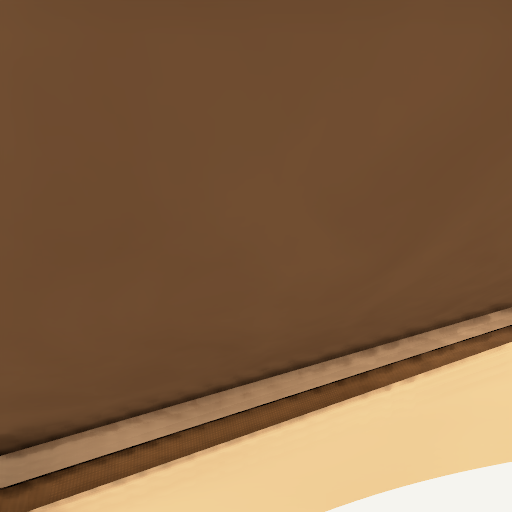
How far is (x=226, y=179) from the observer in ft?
0.733

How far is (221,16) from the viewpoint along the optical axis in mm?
137

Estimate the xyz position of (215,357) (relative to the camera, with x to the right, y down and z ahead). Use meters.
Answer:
(-0.119, 0.298, 0.671)

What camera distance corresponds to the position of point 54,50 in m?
0.130

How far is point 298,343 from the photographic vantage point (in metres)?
0.810

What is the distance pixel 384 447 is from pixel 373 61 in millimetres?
244

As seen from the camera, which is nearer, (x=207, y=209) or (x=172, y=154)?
(x=172, y=154)

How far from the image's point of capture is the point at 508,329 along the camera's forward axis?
1628mm

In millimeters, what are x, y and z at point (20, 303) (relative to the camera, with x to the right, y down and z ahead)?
(-287, 58, 279)

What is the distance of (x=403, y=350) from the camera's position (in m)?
1.337

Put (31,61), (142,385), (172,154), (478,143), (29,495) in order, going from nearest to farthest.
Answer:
1. (31,61)
2. (172,154)
3. (478,143)
4. (142,385)
5. (29,495)

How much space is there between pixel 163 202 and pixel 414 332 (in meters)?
1.634

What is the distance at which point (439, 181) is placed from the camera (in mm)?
316

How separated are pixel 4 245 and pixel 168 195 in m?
0.159

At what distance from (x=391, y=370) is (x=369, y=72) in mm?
1588

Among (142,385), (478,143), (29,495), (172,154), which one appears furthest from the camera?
(29,495)

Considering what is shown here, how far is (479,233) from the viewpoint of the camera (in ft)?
1.610

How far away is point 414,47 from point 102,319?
1.573 ft

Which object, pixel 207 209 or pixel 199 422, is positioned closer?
pixel 207 209

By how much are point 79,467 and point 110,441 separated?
0.564ft

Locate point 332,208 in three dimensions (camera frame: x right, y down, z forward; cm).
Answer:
(10.0, -6.2, 29.9)

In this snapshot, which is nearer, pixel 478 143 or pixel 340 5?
pixel 340 5

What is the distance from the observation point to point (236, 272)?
1.162ft
